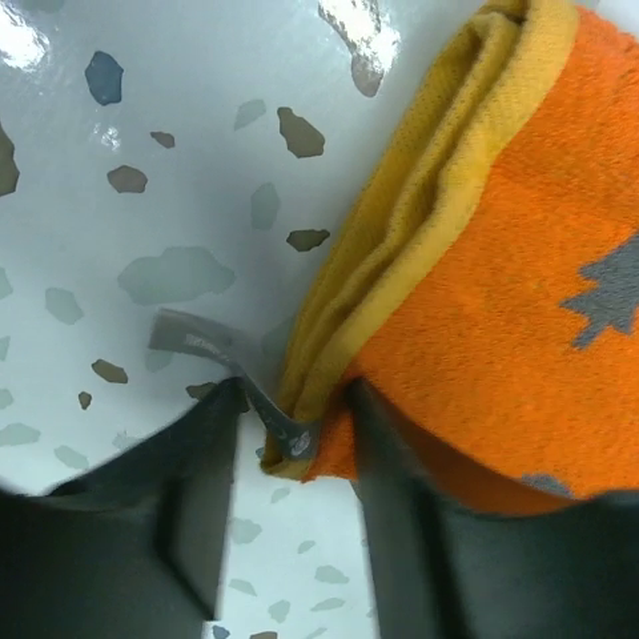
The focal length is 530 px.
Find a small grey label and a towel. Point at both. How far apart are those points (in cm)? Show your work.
Small grey label: pixel (179, 332), depth ≈ 13.9 cm
Towel: pixel (514, 282), depth ≈ 13.2 cm
Offset in the image plane ≈ 8.7 cm
Depth offset = 13.9 - 13.2 = 0.7 cm
Straight-line distance = sqrt(offset in the image plane^2 + depth offset^2) = sqrt(8.7^2 + 0.7^2) = 8.7 cm
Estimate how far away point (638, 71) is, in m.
0.10
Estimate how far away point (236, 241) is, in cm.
12.8
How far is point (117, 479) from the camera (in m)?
0.08
